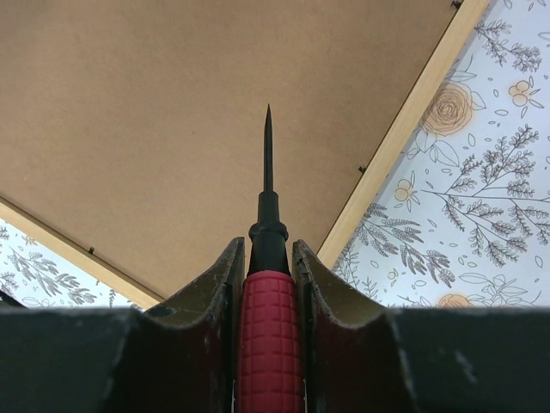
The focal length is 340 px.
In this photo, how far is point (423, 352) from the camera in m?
0.03

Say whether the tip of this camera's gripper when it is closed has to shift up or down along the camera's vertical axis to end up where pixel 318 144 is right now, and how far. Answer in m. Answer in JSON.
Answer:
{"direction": "up", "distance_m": 0.068}

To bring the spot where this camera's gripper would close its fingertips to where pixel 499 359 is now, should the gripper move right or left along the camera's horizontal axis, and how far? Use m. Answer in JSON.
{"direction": "right", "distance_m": 0.023}

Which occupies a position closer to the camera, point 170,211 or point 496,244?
point 496,244

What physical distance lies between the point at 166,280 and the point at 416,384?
30.5cm

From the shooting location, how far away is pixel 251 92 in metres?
0.28

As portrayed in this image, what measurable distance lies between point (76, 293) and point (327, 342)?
35.7 cm

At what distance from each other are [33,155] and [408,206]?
34.8cm

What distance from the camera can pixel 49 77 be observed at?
0.31 m

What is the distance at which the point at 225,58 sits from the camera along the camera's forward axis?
0.904 ft

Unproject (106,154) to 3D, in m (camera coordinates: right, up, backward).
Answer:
(-0.154, 0.049, -0.307)

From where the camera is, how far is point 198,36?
0.911ft

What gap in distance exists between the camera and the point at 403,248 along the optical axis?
0.27 metres

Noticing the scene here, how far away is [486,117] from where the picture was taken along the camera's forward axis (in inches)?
9.85

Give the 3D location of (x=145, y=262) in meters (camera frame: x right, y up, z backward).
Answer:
(-0.120, -0.051, -0.314)

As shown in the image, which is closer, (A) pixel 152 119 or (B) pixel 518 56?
(B) pixel 518 56

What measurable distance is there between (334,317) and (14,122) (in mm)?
383

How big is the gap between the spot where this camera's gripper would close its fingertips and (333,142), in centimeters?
14.6

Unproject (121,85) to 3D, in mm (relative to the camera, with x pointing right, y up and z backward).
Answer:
(-135, 108, -296)

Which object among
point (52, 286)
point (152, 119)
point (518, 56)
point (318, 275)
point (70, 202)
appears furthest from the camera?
point (52, 286)

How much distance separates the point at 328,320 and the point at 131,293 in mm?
293

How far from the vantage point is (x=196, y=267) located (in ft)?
1.00

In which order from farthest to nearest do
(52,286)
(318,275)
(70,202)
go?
(52,286) > (70,202) > (318,275)

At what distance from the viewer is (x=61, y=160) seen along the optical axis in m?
0.32

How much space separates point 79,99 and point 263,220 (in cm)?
26.3

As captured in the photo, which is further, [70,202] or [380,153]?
[70,202]

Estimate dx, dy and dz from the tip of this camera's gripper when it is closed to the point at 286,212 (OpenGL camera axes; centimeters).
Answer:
(1.3, 1.3, -13.3)
